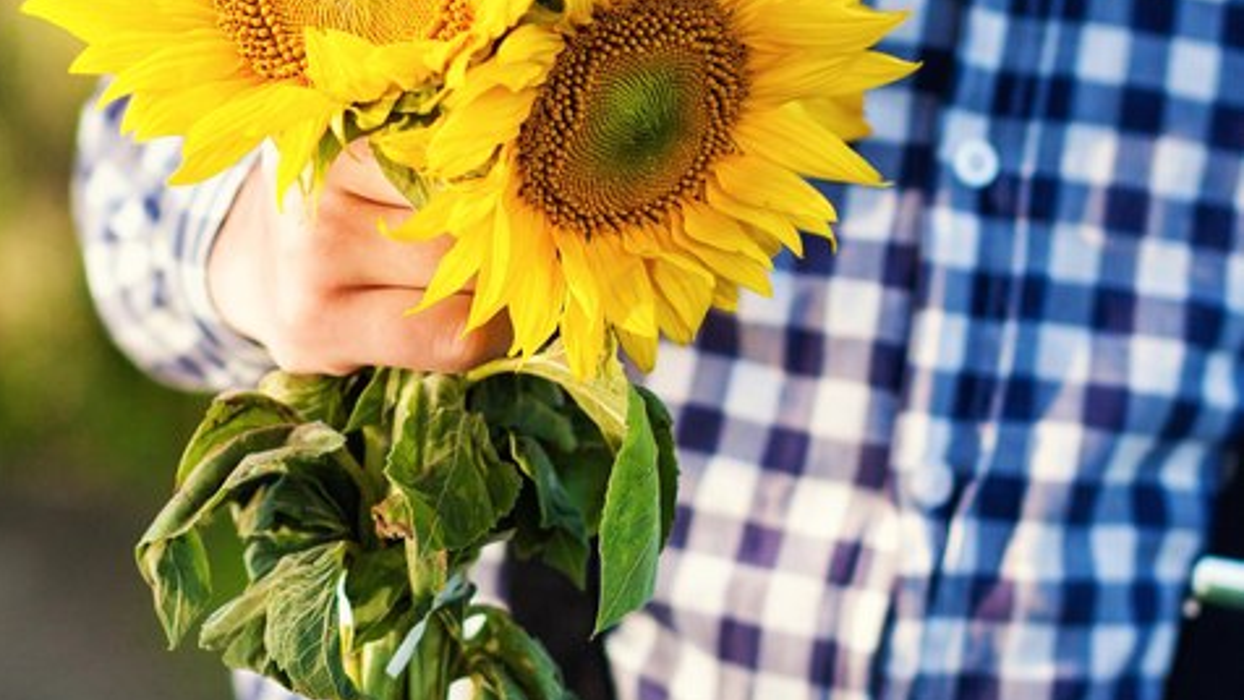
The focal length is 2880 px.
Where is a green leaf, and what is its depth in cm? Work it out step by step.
Position in the image: (631, 523)
Edges: (618, 620), (638, 393)
Size in pixels = sqrt((638 - 618)^2 + (620 - 393)^2) = 228 px
Physical size: about 7.0 cm
Depth = focal length * physical size / size in pixels = 2880 * 7.0 / 228 = 88.4 cm
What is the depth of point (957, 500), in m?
1.13
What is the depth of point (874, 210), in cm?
114.3
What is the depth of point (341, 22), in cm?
85.0
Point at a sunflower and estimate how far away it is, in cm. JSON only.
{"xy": [662, 97], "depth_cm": 85.5}
